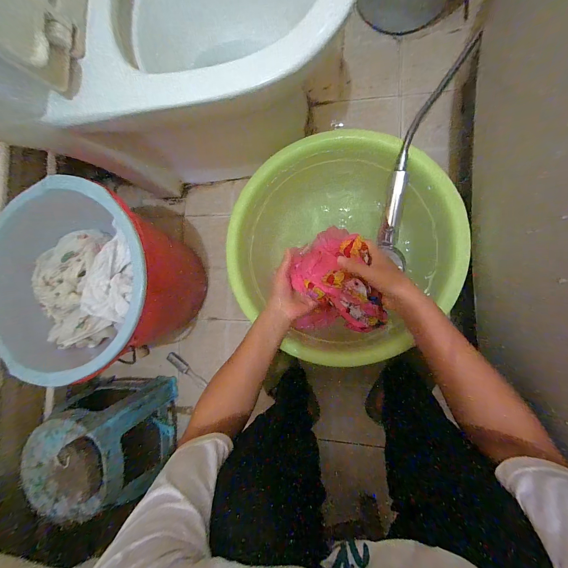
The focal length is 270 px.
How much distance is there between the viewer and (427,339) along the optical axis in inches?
14.90

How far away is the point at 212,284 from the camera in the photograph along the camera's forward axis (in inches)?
30.50

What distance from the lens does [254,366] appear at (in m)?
0.45

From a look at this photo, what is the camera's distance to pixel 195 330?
30.70 inches

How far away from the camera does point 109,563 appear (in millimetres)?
198

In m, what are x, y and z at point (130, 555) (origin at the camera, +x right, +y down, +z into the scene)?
(-0.116, 0.205, 0.201)

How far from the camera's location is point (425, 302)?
1.219 ft

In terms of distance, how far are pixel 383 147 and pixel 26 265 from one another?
2.594 ft

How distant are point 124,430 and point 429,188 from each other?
0.83 metres

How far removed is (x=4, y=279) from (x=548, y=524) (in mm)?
851

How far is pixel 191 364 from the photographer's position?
76.6cm

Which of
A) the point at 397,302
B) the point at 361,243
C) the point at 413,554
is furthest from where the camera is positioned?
the point at 361,243

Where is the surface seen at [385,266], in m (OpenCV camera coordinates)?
(0.160, -0.028, 0.422)

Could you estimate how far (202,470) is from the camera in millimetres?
287

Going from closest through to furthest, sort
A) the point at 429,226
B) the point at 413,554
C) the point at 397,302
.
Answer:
1. the point at 413,554
2. the point at 397,302
3. the point at 429,226

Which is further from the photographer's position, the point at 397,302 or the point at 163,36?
the point at 163,36

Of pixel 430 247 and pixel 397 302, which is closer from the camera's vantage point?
pixel 397 302

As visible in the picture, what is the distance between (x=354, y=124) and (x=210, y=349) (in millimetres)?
762

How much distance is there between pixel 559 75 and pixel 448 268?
0.29 meters

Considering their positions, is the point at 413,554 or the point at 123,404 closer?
the point at 413,554

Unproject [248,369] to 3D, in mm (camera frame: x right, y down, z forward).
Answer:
(-58, 141, 442)

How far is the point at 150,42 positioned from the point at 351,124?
0.52 meters

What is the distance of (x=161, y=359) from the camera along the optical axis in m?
0.80
